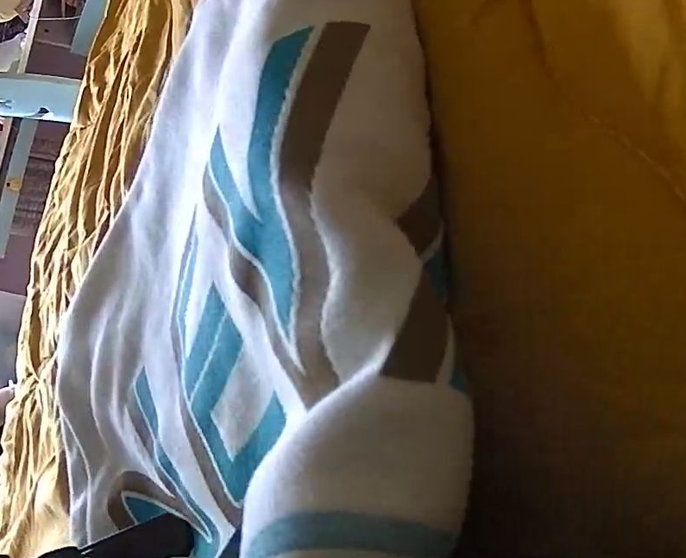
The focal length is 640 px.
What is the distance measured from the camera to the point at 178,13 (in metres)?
0.36

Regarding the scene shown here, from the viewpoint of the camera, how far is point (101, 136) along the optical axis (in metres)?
0.55

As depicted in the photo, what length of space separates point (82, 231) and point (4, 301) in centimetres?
180.9

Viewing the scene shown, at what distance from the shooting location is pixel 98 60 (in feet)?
2.74

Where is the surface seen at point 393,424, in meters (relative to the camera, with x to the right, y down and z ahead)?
(0.006, 0.018, 0.079)

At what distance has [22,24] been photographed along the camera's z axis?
5.909ft

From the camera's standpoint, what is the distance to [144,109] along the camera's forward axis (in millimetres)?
369

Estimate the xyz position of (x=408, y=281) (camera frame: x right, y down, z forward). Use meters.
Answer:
(0.009, 0.000, 0.090)

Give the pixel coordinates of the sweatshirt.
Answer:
[272, 193]

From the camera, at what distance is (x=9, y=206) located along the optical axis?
2.00m

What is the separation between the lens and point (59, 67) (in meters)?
1.95

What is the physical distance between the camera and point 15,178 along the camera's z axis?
2.01 metres

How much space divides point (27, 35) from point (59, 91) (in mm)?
838
